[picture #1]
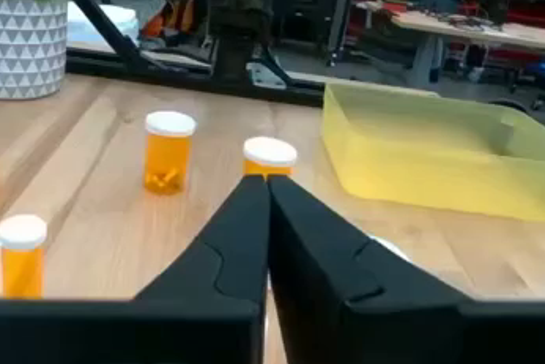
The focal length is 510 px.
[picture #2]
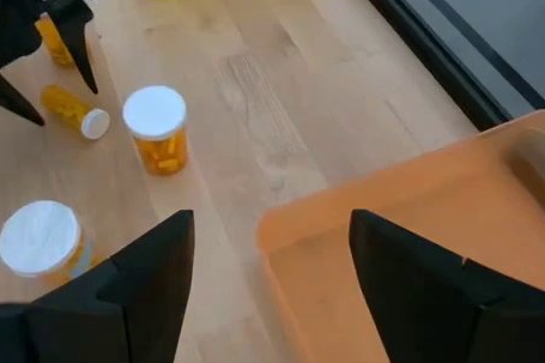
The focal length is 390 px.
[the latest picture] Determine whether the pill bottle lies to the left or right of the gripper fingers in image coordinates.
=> Left.
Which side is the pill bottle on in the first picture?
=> Left.
